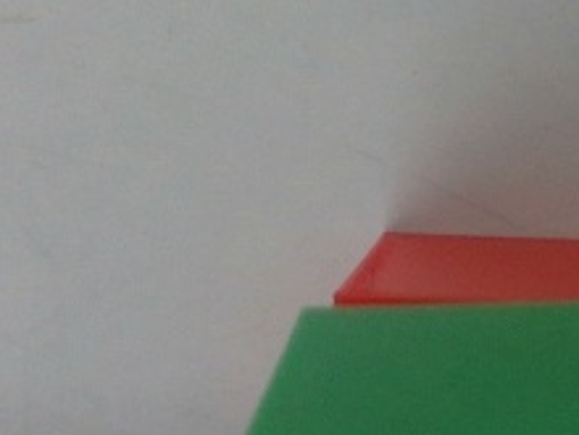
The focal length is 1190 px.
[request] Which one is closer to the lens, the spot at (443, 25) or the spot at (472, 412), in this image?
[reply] spot at (472, 412)
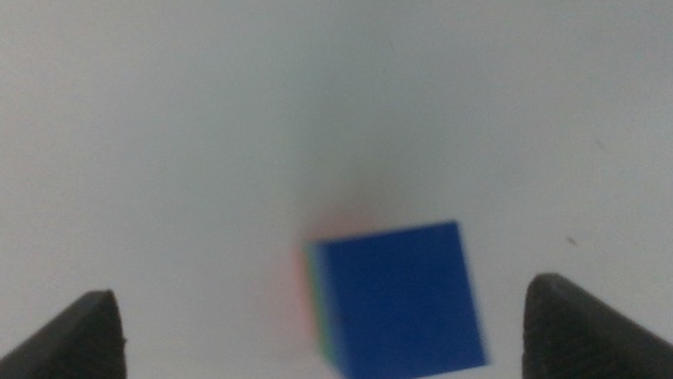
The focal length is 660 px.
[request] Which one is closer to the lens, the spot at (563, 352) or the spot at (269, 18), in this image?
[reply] spot at (563, 352)
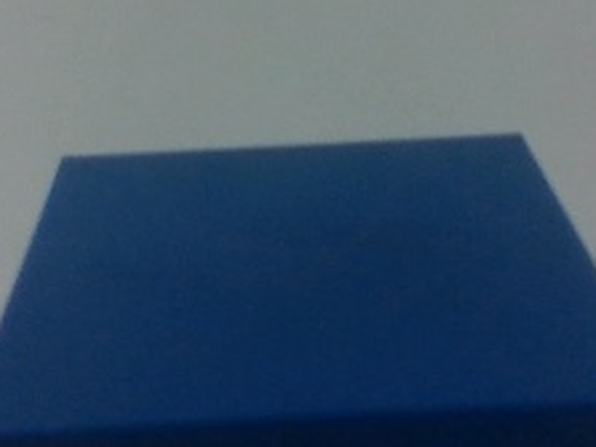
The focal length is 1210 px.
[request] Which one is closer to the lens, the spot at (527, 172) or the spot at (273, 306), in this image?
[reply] spot at (273, 306)
